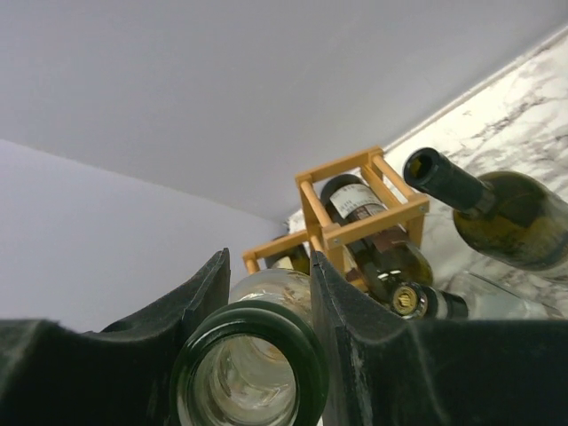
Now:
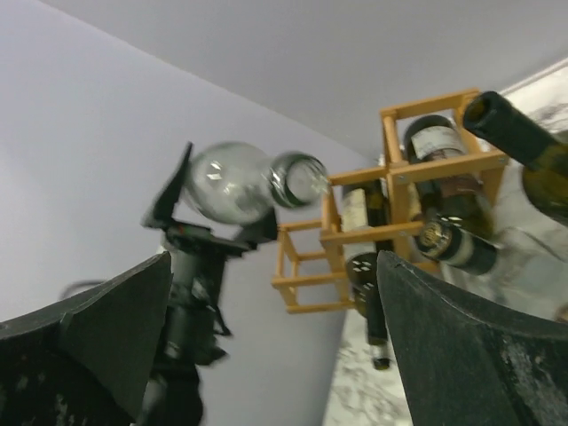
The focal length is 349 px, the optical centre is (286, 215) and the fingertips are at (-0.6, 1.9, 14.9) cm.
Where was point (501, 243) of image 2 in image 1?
[461, 290]
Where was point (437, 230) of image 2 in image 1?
[413, 295]
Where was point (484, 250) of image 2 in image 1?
[455, 303]
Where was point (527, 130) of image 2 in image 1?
[463, 180]
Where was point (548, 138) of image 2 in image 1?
[479, 185]
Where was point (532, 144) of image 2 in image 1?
[469, 191]
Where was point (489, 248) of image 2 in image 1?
[457, 299]
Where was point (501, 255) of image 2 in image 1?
[468, 302]
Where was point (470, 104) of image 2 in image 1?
[406, 161]
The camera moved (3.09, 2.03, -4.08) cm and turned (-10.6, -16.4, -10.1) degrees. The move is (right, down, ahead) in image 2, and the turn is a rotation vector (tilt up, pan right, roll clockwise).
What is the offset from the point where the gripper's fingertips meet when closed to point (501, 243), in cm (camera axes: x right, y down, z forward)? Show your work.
Match in image 1: (461, 290)
Lens distortion: small
Corrected for the turn = (461, 290) rotated by (10.6, 16.4, 10.1) degrees = (587, 277)
Parallax in x = 587 - 501 = 86 px
Pixels from centre = 587 - 286 = 301 px
Depth = (focal length * move right - pixels from centre * move ahead) / parallax = (349 * 3.09 - 301 * (-4.08)) / 86 = (1078.41 - (-1228.08)) / 86 = 2306.49 / 86 = 26.8 cm
Right of the camera: about 16.7 cm
Down from the camera: about 2.2 cm
From the fingertips = (right, down, depth) - fingertips = (16.7, 2.2, 26.8) - (-0.6, 1.9, 14.9) = (17.3, 0.3, 11.9) cm
Would the fingertips close on that exact spot? no
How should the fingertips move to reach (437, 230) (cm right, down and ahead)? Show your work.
Match in image 1: (413, 295)
Lens distortion: small
Corrected for the turn = (413, 295) rotated by (10.6, 16.4, 10.1) degrees = (522, 269)
Parallax in x = 522 - 437 = 85 px
Pixels from centre = 522 - 286 = 236 px
Depth = (focal length * move right - pixels from centre * move ahead) / parallax = (349 * 3.09 - 236 * (-4.08)) / 85 = (1078.41 - (-962.88)) / 85 = 2041.29 / 85 = 24.0 cm
Right of the camera = (x - centre x) * depth / focal length = (437 - 286) * 24.0 / 349 = 10.4 cm
Down from the camera = (y - centre y) * depth / focal length = (230 - 215) * 24.0 / 349 = 1.0 cm
From the fingertips = (right, down, depth) - fingertips = (10.4, 1.0, 24.0) - (-0.6, 1.9, 14.9) = (11.0, -0.9, 9.1) cm
Would the fingertips close on that exact spot? no
